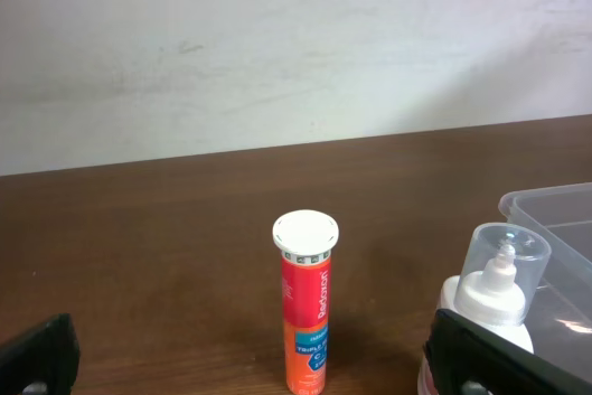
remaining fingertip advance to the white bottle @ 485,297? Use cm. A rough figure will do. Roughly 8 cm ahead of the tips.
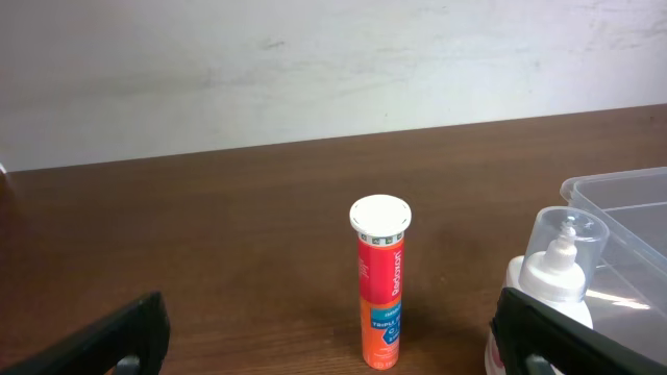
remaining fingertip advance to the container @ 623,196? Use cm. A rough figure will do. Roughly 17 cm ahead of the tips.
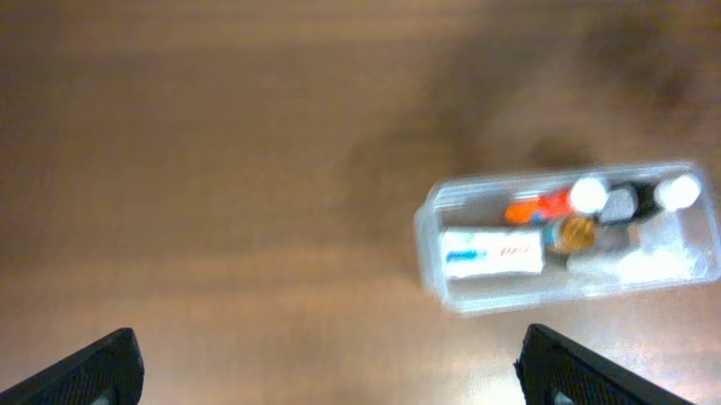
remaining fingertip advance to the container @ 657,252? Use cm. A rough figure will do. Roughly 27 cm ahead of the tips.
